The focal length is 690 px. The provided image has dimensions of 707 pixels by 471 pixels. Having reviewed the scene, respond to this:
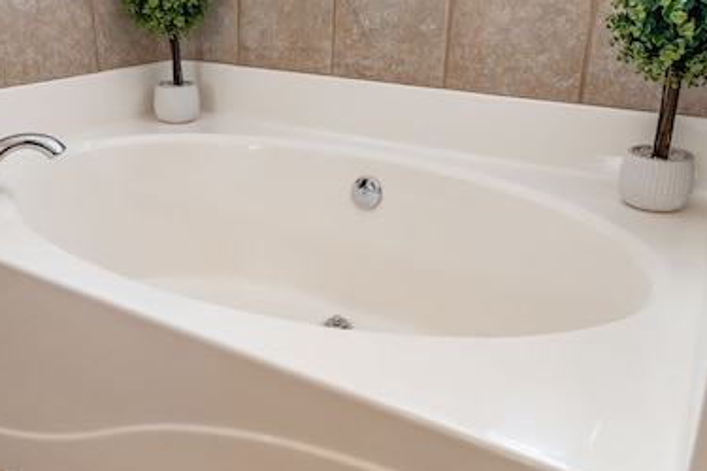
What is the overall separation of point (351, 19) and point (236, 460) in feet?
4.01

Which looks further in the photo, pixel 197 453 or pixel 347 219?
pixel 347 219

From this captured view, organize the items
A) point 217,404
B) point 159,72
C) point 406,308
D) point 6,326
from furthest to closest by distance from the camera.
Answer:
1. point 159,72
2. point 406,308
3. point 6,326
4. point 217,404

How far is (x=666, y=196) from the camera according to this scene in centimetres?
139

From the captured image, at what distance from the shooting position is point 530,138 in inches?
65.2

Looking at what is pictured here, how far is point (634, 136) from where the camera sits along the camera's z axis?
5.10 ft

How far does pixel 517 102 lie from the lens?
1.64 metres

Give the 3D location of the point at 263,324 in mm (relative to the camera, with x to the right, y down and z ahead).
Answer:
(-124, 121, 934)

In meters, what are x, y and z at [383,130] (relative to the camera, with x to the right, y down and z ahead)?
(0.08, -0.28, 1.83)

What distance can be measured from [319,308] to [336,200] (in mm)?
287

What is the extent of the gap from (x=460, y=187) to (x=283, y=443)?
86 centimetres

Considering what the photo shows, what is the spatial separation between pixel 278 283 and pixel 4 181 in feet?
2.45

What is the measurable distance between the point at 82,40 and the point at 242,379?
1.32 metres

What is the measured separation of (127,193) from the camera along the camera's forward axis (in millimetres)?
1823

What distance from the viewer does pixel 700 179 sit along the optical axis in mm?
1508

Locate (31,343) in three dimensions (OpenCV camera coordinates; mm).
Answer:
(-550, 185, 1141)

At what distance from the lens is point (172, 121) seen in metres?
1.98

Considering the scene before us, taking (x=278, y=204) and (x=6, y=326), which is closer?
(x=6, y=326)

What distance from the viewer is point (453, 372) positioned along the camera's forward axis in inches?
34.0

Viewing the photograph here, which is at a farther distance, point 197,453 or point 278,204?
point 278,204

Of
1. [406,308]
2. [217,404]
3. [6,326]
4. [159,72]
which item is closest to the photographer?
[217,404]

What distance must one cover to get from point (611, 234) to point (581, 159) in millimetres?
334

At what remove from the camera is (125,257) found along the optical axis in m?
1.81
